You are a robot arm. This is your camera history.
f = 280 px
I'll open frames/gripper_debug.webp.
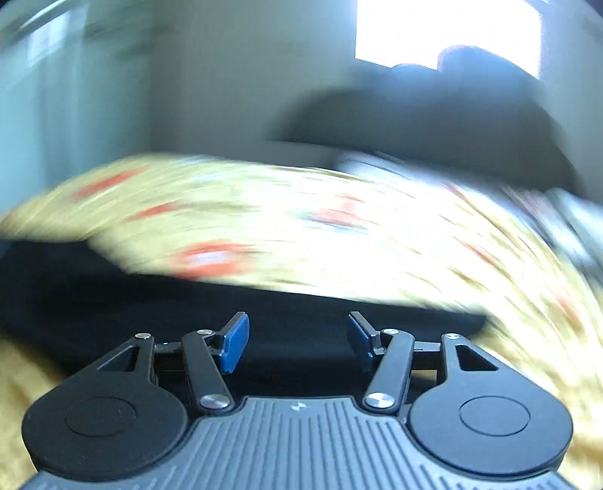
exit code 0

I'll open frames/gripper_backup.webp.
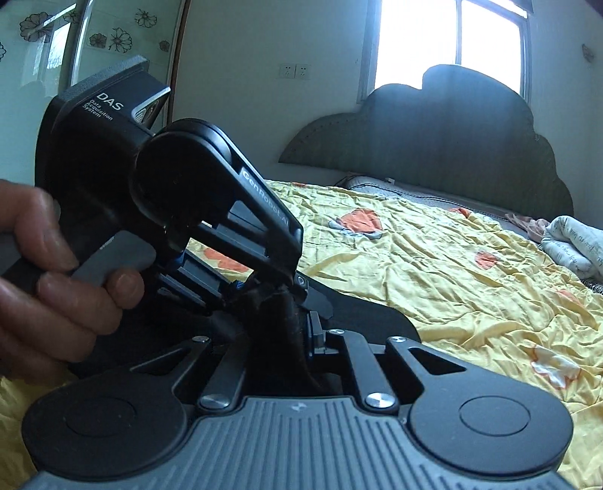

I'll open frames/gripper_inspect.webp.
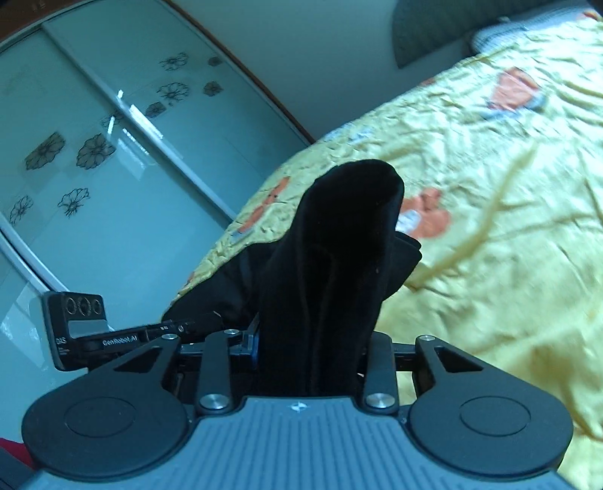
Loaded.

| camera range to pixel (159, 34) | 1089 millimeters |
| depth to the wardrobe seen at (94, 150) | 878 millimeters |
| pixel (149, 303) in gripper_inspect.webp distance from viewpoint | 957 millimeters |
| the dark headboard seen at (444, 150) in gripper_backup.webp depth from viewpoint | 1334 millimeters |
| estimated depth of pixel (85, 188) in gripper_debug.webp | 533 millimeters |
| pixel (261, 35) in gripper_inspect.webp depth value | 1243 millimeters |
